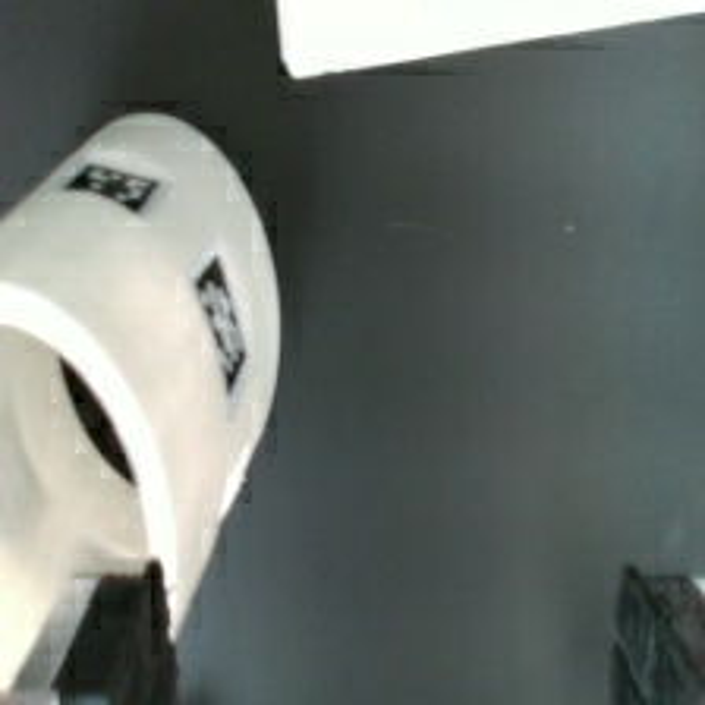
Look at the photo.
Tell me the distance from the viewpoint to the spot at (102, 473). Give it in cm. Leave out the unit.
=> 19.0
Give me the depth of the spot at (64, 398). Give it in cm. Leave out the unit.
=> 18.7
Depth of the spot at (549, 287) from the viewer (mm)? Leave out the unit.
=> 203
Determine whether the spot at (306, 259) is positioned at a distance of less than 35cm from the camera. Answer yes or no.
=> Yes
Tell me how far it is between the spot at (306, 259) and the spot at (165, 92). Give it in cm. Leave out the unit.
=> 6.1
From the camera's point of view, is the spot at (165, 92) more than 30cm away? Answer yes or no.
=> No
